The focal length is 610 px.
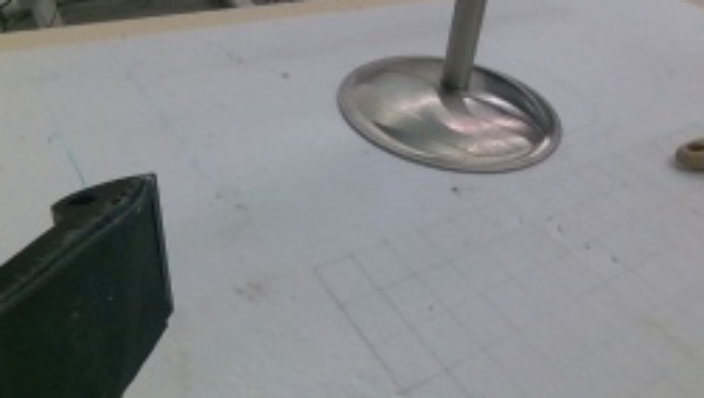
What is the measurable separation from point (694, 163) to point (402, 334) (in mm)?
240

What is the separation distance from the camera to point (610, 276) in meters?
0.291

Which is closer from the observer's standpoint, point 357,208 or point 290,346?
point 290,346

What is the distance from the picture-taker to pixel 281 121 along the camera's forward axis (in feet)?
1.228

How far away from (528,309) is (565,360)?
1.12 inches

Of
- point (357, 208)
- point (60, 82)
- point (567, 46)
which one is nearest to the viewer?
point (357, 208)

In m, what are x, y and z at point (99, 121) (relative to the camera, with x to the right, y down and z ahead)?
(-0.143, -0.044, 0.356)

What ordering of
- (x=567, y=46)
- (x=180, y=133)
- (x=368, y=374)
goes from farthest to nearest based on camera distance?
(x=567, y=46) > (x=180, y=133) > (x=368, y=374)

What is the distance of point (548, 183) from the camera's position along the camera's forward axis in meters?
0.348

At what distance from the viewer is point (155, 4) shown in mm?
2080

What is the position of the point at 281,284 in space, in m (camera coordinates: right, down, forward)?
(-0.030, 0.037, 0.270)

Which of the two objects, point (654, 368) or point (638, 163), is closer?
point (654, 368)

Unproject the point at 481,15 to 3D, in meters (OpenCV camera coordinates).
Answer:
(0.079, -0.112, 0.360)

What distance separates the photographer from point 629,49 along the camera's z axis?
53.1 cm

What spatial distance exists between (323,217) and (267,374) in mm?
95

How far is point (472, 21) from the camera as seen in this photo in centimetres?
36.0

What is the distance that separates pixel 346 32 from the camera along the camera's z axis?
19.34 inches

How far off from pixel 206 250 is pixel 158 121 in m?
0.115

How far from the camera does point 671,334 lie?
26.4 cm

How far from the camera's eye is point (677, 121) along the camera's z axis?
425 millimetres

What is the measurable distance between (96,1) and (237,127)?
6.390 ft

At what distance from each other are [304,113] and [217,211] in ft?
0.351
